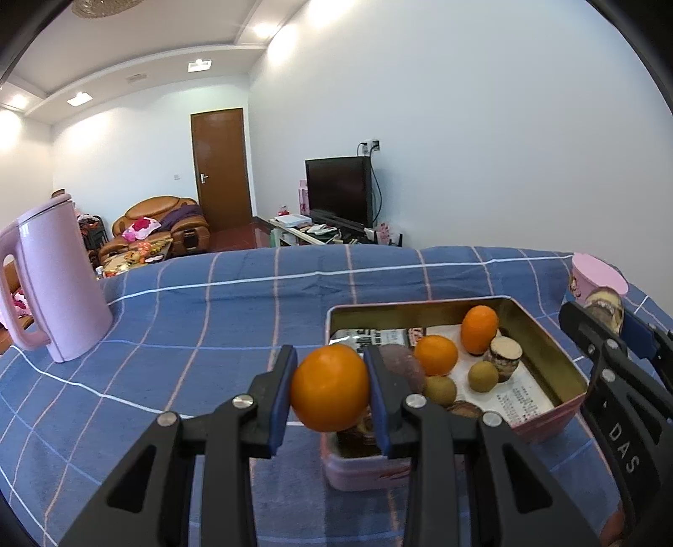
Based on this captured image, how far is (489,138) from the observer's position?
0.819m

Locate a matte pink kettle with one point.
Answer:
(59, 286)

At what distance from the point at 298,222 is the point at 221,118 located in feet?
9.604

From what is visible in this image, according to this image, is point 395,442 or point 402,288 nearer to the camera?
point 395,442

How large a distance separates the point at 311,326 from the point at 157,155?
4297 mm

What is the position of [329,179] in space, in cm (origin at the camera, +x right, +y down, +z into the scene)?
(0.7, -77.9, 173.4)

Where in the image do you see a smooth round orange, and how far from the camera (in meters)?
[330, 387], 0.090 meters

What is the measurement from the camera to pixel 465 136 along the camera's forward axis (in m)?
0.919

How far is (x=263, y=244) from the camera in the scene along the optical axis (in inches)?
124.93

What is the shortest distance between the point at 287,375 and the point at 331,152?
2.106 metres

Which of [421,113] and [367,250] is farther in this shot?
[421,113]

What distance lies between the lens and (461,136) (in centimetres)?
94.0

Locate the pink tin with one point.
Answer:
[551,425]

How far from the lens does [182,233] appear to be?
272.2 cm

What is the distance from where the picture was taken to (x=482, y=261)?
302 millimetres

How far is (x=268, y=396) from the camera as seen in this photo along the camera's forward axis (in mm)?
80

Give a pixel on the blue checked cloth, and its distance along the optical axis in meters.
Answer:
(210, 320), 0.288 meters

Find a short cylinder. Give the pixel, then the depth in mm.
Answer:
(506, 358), 174 mm

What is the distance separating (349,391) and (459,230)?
126.1cm

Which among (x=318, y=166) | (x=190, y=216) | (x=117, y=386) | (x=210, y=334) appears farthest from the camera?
(x=190, y=216)

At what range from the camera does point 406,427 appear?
7.0cm

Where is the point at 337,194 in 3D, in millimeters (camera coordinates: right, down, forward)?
(57, -656, 1718)
